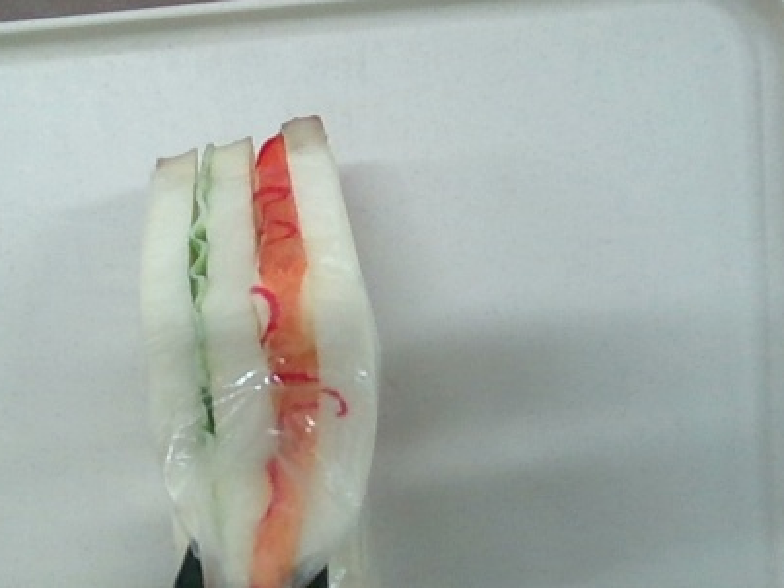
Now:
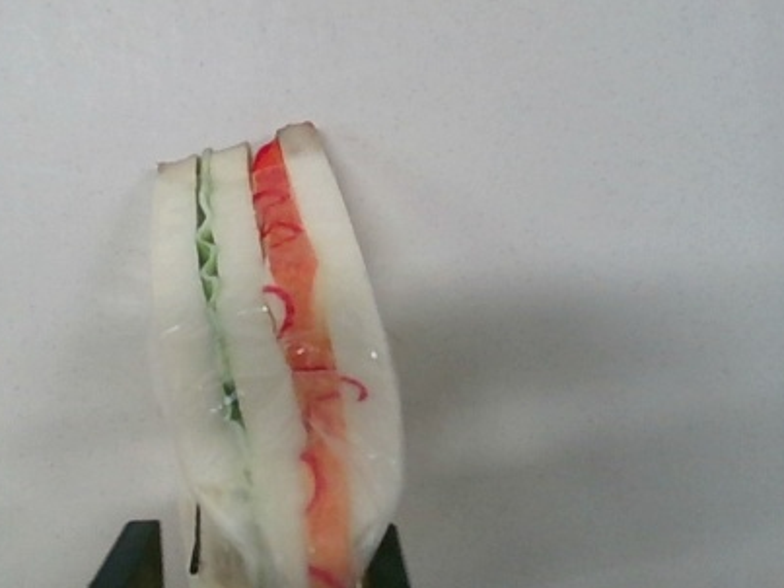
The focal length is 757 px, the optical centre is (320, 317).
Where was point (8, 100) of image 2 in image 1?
[68, 165]
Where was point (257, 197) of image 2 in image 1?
moved
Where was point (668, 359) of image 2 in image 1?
[627, 410]
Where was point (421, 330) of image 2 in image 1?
[414, 377]
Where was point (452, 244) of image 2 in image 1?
[444, 304]
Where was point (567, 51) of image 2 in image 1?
[548, 144]
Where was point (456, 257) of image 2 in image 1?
[447, 316]
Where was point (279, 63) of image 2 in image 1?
hidden
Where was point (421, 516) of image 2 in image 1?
[408, 540]
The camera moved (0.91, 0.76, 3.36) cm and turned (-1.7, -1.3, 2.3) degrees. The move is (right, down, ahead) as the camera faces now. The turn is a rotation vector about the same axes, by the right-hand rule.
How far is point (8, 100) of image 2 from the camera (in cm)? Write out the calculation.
Same point in image 1: (68, 165)
Lens distortion: small
Corrected for the turn = (68, 165) rotated by (1.7, 1.3, -2.3) degrees = (79, 153)
Disparity in x = 79 - 8 = 71 px
Pixels from centre = 79 - 320 = -241 px
Depth = (focal length × move right - pixels from centre × move ahead) / disparity = (757 × 0.91 - (-241) × 3.36) / 71 = (688.87 - (-809.76)) / 71 = 1498.63 / 71 = 21.1 cm
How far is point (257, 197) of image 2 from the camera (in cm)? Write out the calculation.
Same point in image 1: it moved, so can't triangulate
Estimated depth ≈ 16.9 cm
